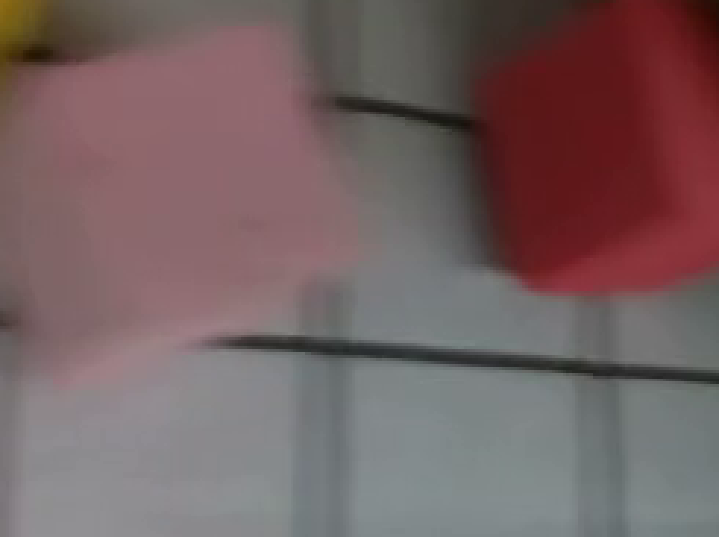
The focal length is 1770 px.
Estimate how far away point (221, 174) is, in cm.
24.0
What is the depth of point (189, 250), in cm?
23.5
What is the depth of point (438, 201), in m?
0.300
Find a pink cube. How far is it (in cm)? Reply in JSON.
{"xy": [159, 198], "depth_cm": 23.5}
